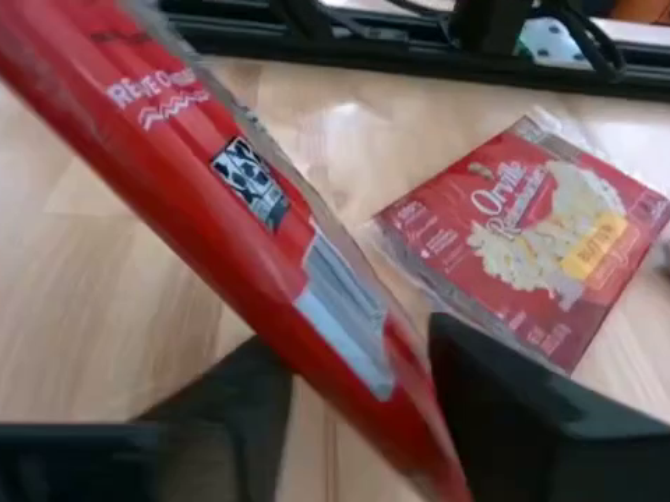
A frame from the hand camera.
Prompt: The point at x=378, y=147 or the point at x=239, y=148: which one is farther away from the camera?
Response: the point at x=378, y=147

Prompt: distance camera the point at x=179, y=314
Measure in cm.
Response: around 18.0 cm

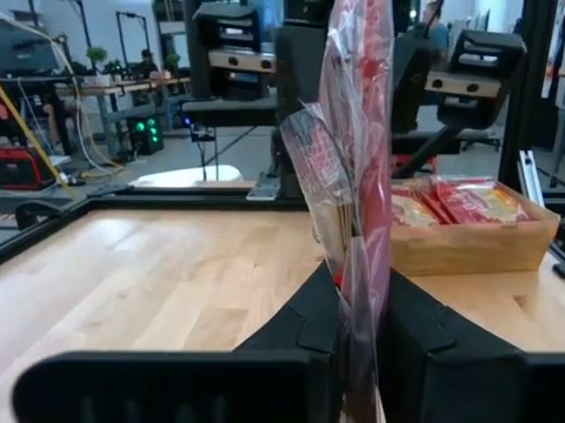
Prompt: The point at x=426, y=340 or the point at x=493, y=58: which one is farther away from the camera?
Response: the point at x=493, y=58

Prompt: distance camera the point at x=354, y=329
Measure in cm.
Response: around 8.1 cm

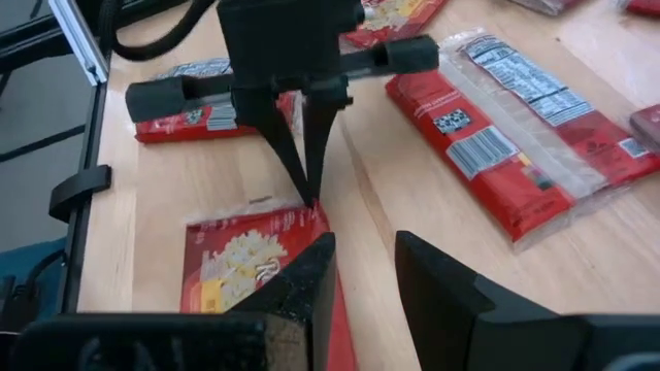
Prompt: The point at x=104, y=117 or the point at x=342, y=112: which one is farther away from the camera?
Response: the point at x=104, y=117

Prompt: distance camera the point at x=54, y=103
Measure in cm.
Response: around 192.8 cm

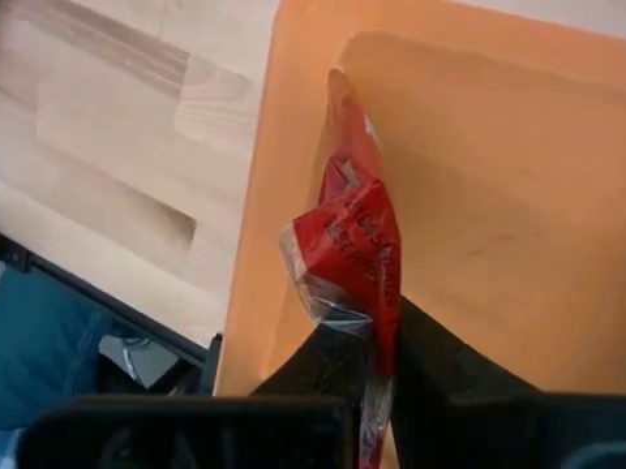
Prompt: The point at x=464, y=170 or the point at x=219, y=298: which one is farther away from the camera?
Response: the point at x=219, y=298

Prompt: distance camera the point at x=219, y=156
Measure in cm.
Response: around 25.0 cm

